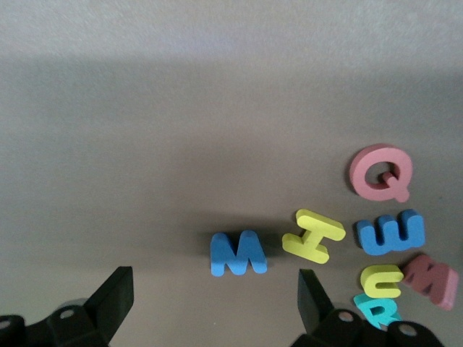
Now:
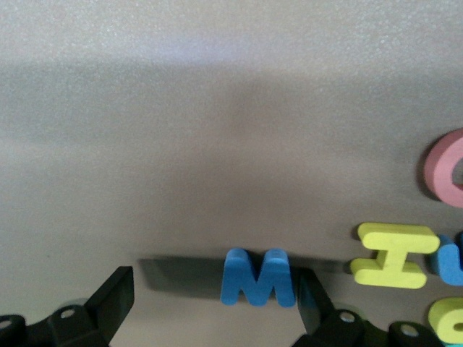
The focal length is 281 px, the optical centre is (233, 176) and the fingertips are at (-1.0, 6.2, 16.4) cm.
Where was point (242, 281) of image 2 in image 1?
[225, 256]
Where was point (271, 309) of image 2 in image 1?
[248, 275]
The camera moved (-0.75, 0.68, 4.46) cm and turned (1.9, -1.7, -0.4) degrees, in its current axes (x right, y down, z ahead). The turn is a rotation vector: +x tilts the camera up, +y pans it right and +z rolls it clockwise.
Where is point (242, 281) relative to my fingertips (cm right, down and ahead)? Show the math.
In image 1: (225, 256)
Lens distortion: small
Corrected for the turn = (225, 256) rotated by (-1.9, 1.7, 0.4) degrees = (233, 266)
Shift in y = 266 - 281 = -15 px
Pixels from centre = 266 - 176 = 90 px
Depth = (focal length * move down - pixels from centre * move ahead) / shift = (281 * 0.68 - 90 * 4.46) / (-15) = (191.08 - 401.4) / (-15) = -210.32 / (-15) = 14.0 cm
Right of the camera = (x - centre x) * depth / focal length = (242 - 233) * 14.0 / 281 = 0.4 cm
Down from the camera = (y - centre y) * depth / focal length = (281 - 176) * 14.0 / 281 = 5.2 cm
From the fingertips = (right, down, depth) - fingertips = (0.4, 5.2, 14.0) - (-1.0, 6.2, 16.4) = (1.4, -1.0, -2.4) cm
Would closing now pinch that exact spot? maybe
